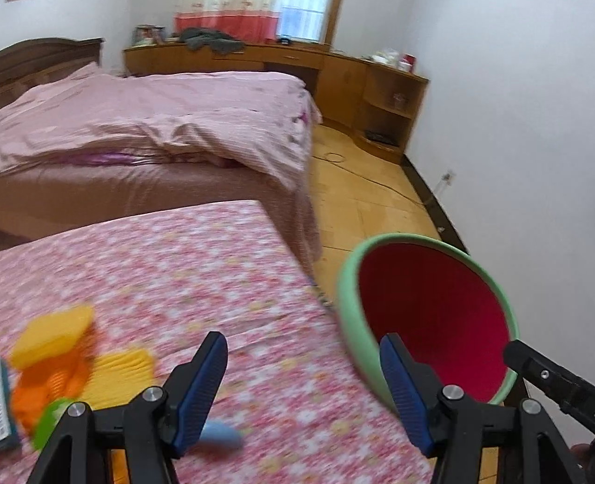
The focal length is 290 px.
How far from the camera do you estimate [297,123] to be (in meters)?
1.04

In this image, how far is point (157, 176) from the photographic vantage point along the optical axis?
0.69 meters

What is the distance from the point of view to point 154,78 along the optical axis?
1.71 m

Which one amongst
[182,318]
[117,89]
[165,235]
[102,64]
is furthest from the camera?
[102,64]

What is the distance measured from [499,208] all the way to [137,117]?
4.989 ft

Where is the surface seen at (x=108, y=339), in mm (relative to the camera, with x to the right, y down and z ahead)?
(-171, 84, 205)

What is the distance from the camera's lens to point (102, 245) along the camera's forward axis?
293 mm

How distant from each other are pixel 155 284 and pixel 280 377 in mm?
157

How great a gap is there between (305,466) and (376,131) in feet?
8.89

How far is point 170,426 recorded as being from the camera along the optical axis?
0.201 feet

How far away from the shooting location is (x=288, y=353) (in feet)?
0.75

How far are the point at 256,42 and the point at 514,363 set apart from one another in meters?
3.36

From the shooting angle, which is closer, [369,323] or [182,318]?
[182,318]

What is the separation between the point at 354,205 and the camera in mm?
1607

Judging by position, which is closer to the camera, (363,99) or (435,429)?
(435,429)

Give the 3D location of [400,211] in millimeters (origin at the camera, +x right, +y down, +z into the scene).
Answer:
(626, -192, 1657)

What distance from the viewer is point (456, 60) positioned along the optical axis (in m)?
1.41

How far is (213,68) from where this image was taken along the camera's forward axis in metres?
2.50

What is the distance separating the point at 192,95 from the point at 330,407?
1.38 meters

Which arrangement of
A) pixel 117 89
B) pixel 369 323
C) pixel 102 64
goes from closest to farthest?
pixel 369 323, pixel 117 89, pixel 102 64

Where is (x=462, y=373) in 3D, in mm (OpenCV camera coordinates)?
(239, 187, 332)

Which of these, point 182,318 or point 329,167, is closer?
point 182,318

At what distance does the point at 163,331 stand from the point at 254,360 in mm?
86
